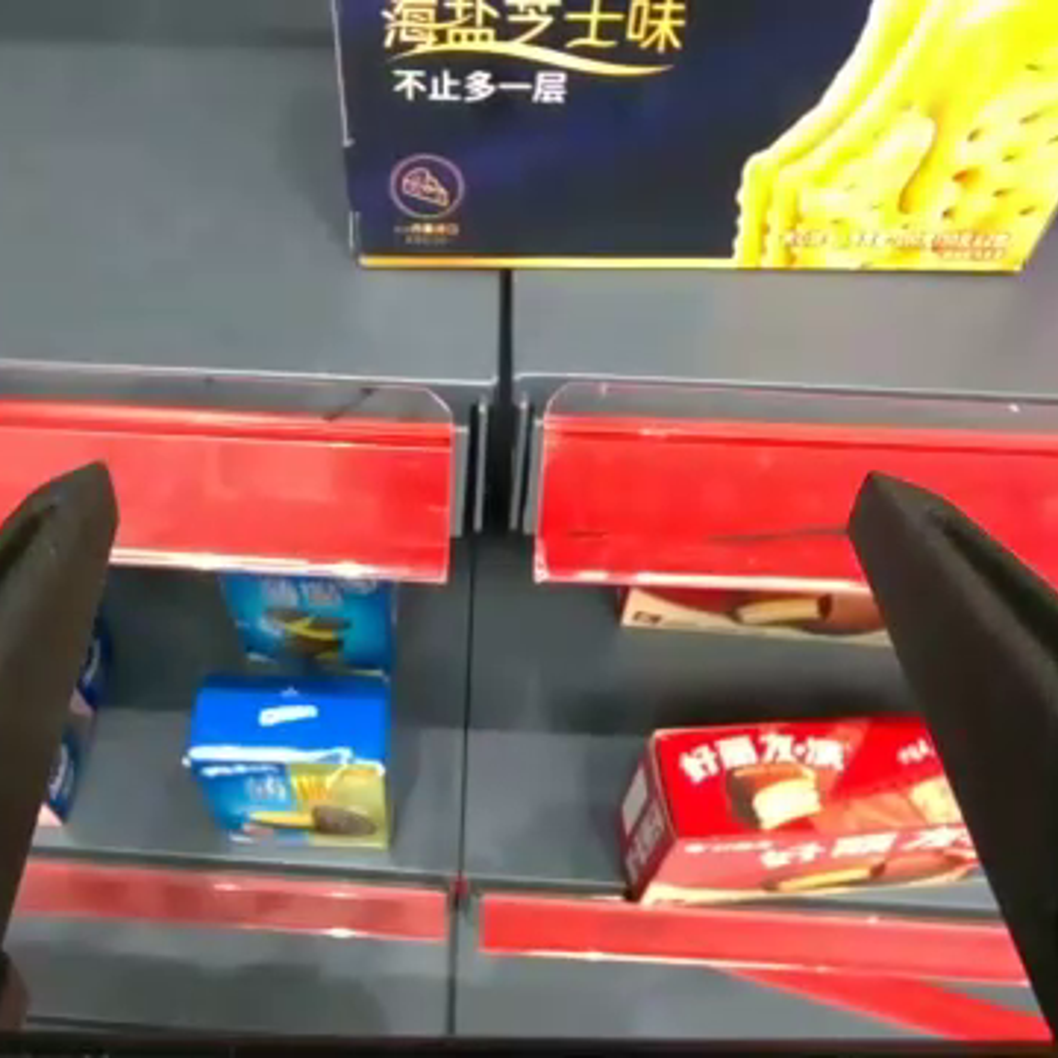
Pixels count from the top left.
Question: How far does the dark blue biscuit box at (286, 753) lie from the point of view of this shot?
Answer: 46.9 cm.

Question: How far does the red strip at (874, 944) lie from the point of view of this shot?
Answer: 53.5 cm.

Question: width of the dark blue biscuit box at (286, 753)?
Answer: 9.8 cm.

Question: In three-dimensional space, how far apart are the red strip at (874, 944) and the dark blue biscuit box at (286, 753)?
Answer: 34.9 cm.

